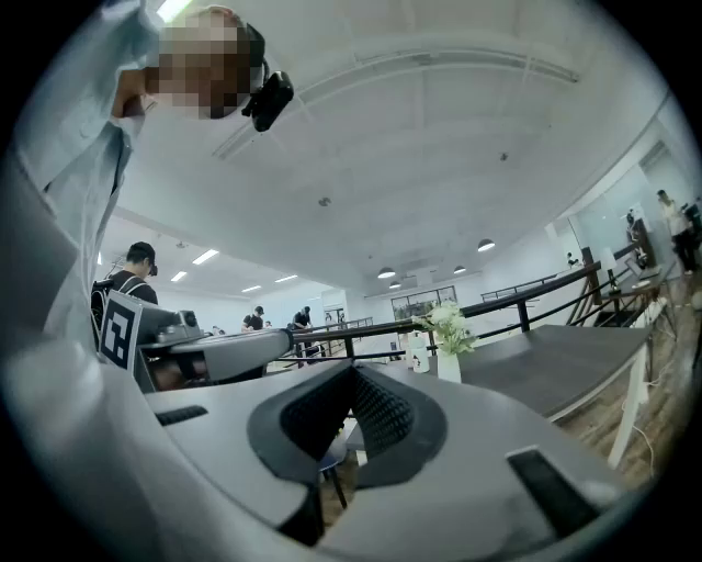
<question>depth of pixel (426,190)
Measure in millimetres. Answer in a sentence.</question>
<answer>Pixel (426,190) sits 3383 mm from the camera.</answer>
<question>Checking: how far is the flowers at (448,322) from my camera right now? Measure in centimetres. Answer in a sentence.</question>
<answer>In camera coordinates, the flowers at (448,322) has a depth of 48.5 cm.</answer>
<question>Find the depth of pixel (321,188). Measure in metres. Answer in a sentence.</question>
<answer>Pixel (321,188) appears at a camera distance of 2.957 m.</answer>
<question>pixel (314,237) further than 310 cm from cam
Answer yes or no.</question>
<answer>Yes.</answer>
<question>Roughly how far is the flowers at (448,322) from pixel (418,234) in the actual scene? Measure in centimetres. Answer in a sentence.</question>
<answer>The straight-line distance between the flowers at (448,322) and pixel (418,234) is 513.5 cm.</answer>
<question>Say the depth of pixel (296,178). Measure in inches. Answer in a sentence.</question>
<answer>The camera is separated from pixel (296,178) by 102.4 in.</answer>
